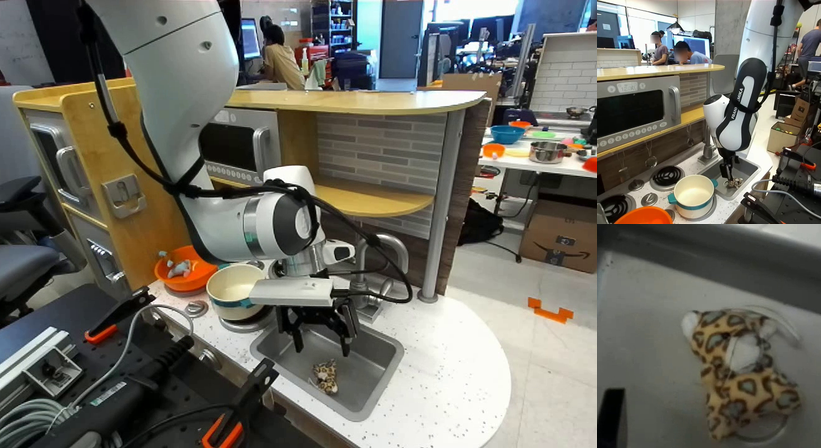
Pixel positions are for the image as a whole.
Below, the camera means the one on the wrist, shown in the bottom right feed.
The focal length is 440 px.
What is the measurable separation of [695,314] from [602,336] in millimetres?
68

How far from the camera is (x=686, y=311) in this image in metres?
0.250

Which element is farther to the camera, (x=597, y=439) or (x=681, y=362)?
(x=681, y=362)

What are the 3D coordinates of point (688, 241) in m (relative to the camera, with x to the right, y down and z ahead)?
(-0.011, -0.049, 0.228)

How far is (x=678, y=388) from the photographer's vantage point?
25.6 cm

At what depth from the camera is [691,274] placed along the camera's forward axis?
0.806ft

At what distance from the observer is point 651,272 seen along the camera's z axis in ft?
0.813

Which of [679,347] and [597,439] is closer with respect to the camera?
[597,439]

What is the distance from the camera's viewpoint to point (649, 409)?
0.853ft

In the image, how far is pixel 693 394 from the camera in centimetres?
25.6

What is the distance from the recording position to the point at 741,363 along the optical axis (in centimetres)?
20.1

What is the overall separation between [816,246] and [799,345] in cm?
9.1

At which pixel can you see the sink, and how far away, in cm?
(649, 295), 25.1 cm

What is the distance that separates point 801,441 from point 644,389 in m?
0.095

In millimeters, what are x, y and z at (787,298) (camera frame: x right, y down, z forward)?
(41, -20, 238)

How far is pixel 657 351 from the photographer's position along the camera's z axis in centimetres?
25.5

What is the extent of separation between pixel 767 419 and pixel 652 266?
0.108m

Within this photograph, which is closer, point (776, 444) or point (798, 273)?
point (798, 273)
